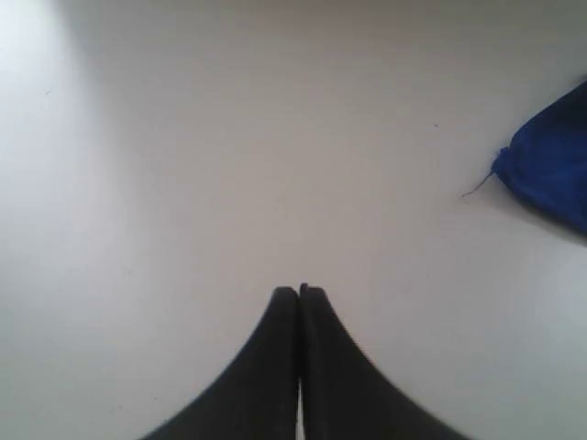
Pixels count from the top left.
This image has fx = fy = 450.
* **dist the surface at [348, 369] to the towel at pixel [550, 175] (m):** 0.307
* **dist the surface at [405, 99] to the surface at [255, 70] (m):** 0.152
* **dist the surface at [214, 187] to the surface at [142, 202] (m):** 0.049
